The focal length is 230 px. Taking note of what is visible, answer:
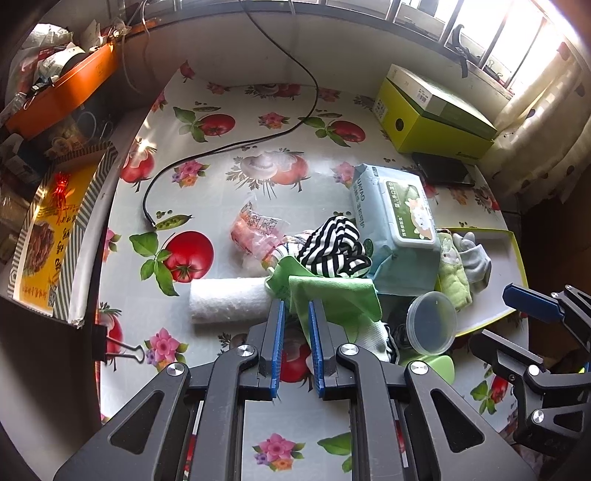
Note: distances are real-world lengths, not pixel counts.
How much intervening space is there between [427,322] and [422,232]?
3.98 inches

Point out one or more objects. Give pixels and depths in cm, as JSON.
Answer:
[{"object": "green cloth", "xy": [332, 296], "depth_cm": 19.9}]

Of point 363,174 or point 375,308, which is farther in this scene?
point 363,174

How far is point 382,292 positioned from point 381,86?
0.422m

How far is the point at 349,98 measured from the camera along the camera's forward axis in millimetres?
437

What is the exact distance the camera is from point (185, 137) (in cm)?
33.1

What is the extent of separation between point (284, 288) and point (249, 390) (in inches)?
6.04

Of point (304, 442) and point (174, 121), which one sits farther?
point (174, 121)

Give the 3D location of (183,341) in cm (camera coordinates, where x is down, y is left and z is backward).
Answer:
(10.6, 12.6, -22.2)

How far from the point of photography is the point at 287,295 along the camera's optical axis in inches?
8.75

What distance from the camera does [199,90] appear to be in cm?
36.4

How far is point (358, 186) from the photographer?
28.8cm

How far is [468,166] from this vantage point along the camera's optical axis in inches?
16.44

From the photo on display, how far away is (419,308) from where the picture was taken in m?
0.204

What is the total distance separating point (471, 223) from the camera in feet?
1.115

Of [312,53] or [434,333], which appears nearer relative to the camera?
[434,333]

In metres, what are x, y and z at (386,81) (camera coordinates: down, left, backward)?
(-0.343, -0.190, -0.348)
